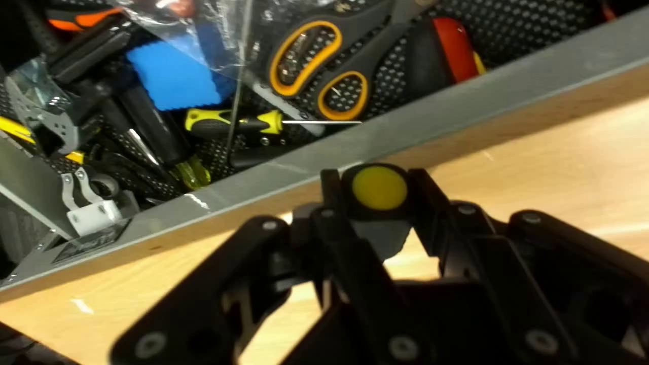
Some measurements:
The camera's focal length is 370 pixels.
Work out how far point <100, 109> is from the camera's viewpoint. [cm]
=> That's 32.2 cm.
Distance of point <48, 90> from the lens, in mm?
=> About 313 mm from the camera.
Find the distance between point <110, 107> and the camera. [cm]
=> 31.9 cm.
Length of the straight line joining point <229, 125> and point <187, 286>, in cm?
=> The distance is about 25.6 cm.
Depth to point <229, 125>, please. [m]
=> 0.329 m or so.
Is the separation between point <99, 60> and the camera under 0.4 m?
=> Yes.
